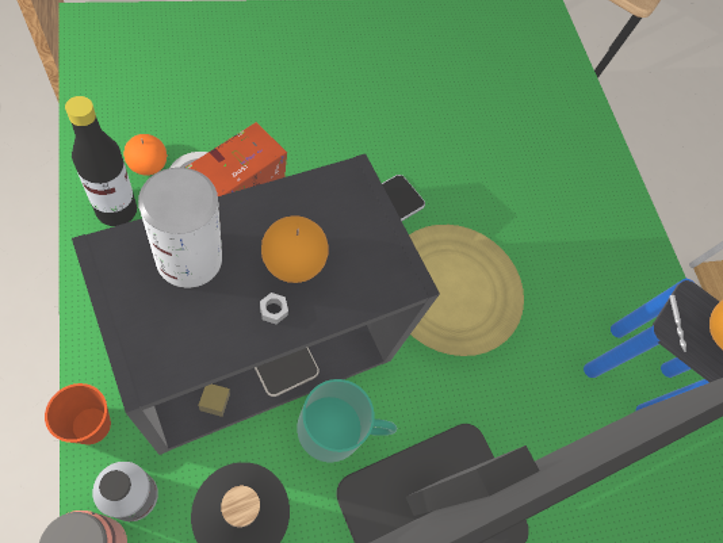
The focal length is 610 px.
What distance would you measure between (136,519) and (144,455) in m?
0.079

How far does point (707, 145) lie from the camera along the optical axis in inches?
94.74

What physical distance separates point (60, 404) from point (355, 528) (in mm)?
391

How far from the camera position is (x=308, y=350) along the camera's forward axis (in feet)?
2.768

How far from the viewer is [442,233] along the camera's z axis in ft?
3.184

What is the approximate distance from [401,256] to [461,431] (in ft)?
1.007

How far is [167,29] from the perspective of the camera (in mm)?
1070

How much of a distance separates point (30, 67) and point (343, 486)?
6.264ft

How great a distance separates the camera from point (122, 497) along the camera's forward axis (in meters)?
0.639

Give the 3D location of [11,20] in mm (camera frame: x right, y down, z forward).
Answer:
(-1212, -867, 2095)

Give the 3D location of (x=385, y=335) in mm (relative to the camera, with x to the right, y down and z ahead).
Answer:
(32, 85, 823)

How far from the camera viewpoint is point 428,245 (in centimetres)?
96.1

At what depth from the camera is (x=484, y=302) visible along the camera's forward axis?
3.093ft

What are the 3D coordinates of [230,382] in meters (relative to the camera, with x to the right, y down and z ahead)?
(-0.175, 0.148, 0.814)

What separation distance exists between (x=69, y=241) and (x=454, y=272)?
0.572 m

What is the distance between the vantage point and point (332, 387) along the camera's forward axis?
31.26 inches

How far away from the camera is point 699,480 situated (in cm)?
88.6

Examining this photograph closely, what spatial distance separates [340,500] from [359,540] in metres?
0.053
